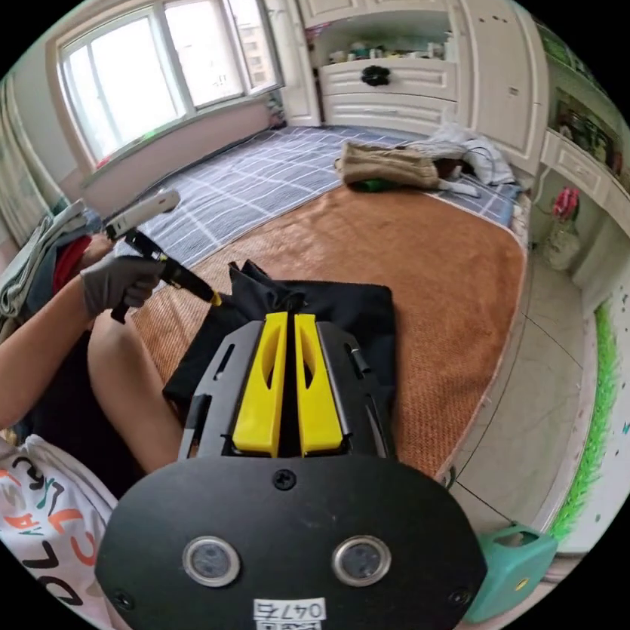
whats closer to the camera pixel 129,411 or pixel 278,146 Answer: Pixel 129,411, it seems.
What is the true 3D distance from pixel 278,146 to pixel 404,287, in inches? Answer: Close to 54 inches.
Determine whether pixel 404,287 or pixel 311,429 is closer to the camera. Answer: Pixel 311,429 is closer to the camera.
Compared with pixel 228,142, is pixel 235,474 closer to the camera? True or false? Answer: true
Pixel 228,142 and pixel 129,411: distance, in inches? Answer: Close to 81 inches.
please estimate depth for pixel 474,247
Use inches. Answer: The camera is 16 inches from pixel 474,247.
